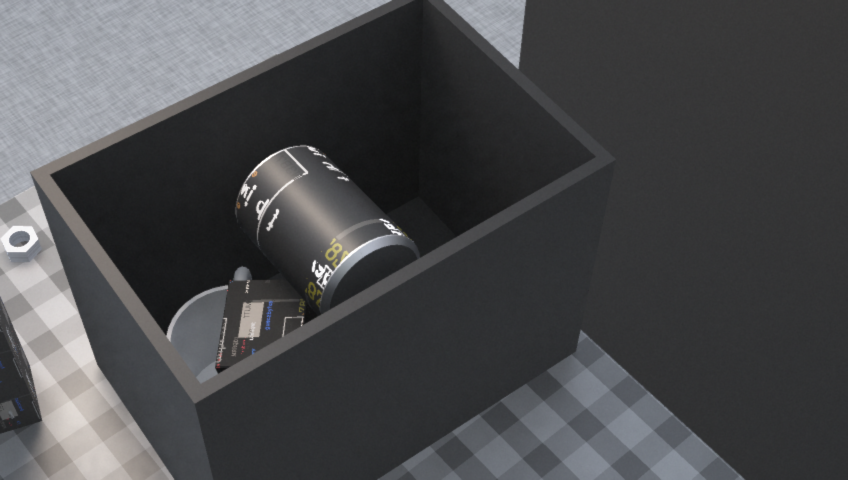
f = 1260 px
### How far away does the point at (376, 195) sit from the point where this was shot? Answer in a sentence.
It's 100.6 centimeters away.

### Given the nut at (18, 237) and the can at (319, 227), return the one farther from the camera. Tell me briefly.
The nut, by depth.

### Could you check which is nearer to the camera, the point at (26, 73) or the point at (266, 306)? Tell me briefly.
The point at (266, 306), by the look of it.

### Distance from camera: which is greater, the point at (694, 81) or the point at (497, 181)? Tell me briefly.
Probably the point at (694, 81).

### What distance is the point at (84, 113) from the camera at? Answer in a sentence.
I'd estimate 201.3 centimeters.

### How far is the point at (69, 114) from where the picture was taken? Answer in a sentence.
I'd say 201.1 centimeters.

